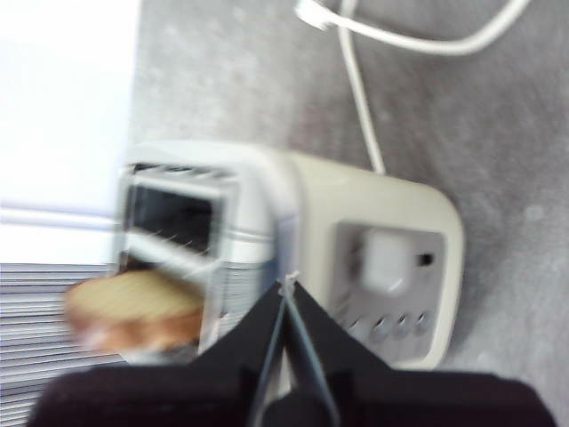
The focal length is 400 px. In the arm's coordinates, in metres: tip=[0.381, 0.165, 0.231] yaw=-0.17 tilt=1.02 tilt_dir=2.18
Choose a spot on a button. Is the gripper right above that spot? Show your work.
Button: at (382, 329)
Spot straight below the gripper: (528, 313)
Gap right in the image: about -0.044 m
Gap up in the image: about -0.013 m
Image right, in the arm's axes = (cos(yaw), sin(yaw)) = (cos(-0.17), sin(-0.17)) = (0.986, -0.169)
Image up, in the arm's axes = (-sin(yaw), cos(yaw)) = (0.169, 0.986)
Move = gap right * image right + gap up * image up = -0.044 * (0.986, -0.169) + (-0.013) * (0.169, 0.986) = (-0.046, -0.005) m
New position = tip + move = (0.381, 0.165) + (-0.046, -0.005) = (0.335, 0.160) m
Distance to move = sqrt((-0.046)^2 + (-0.005)^2) = 0.046 m
Lined up (within 0.02 m)? 0.046 >= 0.02, so no
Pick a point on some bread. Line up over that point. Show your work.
Bread: at (145, 309)
Spot straight below the gripper: (528, 313)
Gap right in the image: about -0.133 m
Gap up in the image: about -0.003 m
Image right, in the arm's axes = (cos(yaw), sin(yaw)) = (cos(-0.17), sin(-0.17)) = (0.986, -0.169)
Image up, in the arm's axes = (-sin(yaw), cos(yaw)) = (0.169, 0.986)
Move = gap right * image right + gap up * image up = -0.133 * (0.986, -0.169) + (-0.003) * (0.169, 0.986) = (-0.132, 0.020) m
New position = tip + move = (0.381, 0.165) + (-0.132, 0.020) = (0.249, 0.185) m
Distance to move = sqrt((-0.132)^2 + 0.020^2) = 0.134 m
Lined up already (within 0.02 m)? 0.134 >= 0.02, so no
